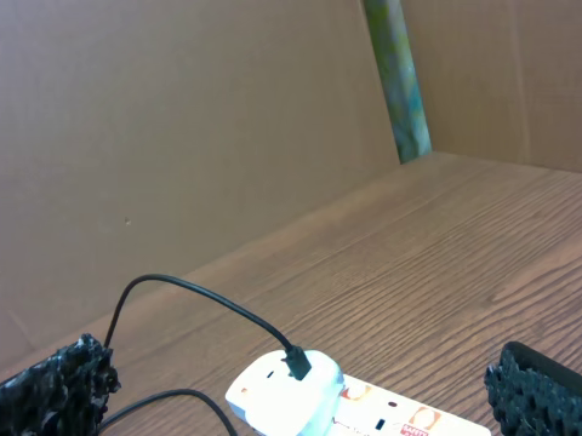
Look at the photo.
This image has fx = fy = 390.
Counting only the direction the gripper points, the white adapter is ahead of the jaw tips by eleven centimetres.
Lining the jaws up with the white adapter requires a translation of one centimetre to the left and fifteen centimetres down.
